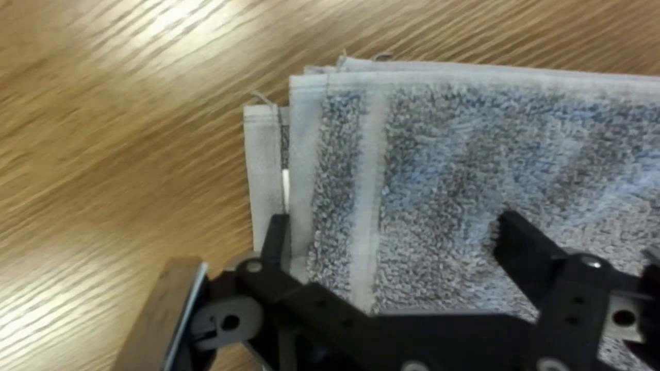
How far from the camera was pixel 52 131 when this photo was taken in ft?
0.529

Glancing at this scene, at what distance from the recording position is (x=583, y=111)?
153mm

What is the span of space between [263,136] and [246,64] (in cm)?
3.1

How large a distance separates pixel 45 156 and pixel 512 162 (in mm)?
200

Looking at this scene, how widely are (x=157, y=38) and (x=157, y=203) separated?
70mm

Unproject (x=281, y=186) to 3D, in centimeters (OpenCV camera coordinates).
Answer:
(-2.2, 0.0, 16.4)

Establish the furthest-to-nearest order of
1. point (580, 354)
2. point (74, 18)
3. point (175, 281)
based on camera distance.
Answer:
point (74, 18)
point (175, 281)
point (580, 354)

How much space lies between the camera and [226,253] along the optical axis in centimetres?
17.5

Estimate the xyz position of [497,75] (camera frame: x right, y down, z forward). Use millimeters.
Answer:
(65, -44, 149)

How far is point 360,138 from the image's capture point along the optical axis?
6.04 inches

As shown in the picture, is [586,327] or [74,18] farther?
[74,18]

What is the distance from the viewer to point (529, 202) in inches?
6.47

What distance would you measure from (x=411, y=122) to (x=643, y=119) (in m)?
0.095

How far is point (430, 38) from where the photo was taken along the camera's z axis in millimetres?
157

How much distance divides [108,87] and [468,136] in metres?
0.151

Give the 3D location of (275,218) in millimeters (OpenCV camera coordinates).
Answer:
(-23, 13, 155)

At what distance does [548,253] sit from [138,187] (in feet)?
0.534

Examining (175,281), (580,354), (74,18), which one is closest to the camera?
(580,354)

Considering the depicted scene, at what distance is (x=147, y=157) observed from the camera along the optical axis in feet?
0.540

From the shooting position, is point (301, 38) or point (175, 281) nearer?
point (175, 281)

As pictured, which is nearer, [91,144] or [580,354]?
[580,354]

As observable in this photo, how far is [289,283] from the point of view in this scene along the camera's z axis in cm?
10.4

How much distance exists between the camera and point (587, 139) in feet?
0.512
